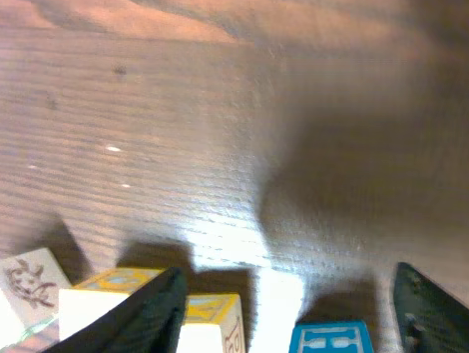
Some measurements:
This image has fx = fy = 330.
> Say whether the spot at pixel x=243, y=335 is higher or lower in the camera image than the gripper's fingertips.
lower
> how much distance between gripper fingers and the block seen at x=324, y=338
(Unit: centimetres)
4.3
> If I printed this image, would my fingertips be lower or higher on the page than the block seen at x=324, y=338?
higher
